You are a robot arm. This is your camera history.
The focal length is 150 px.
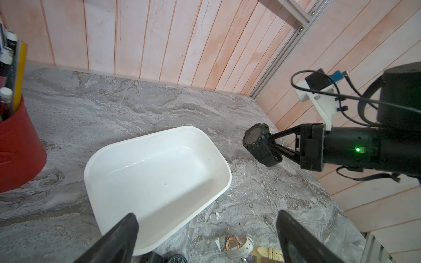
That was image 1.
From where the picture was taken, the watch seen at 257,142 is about 26cm away.
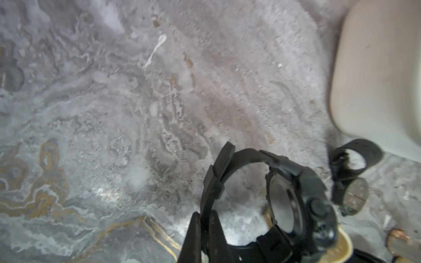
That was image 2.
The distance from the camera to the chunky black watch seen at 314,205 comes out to 8cm.
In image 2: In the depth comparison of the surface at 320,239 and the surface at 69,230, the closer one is the surface at 320,239.
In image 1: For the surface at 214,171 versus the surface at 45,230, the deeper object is the surface at 214,171.
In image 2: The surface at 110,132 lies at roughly 11cm from the camera.
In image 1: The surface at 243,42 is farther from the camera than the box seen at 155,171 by 27cm.
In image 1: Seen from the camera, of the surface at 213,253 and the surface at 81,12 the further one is the surface at 81,12.
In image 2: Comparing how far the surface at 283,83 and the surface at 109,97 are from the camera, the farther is the surface at 283,83.
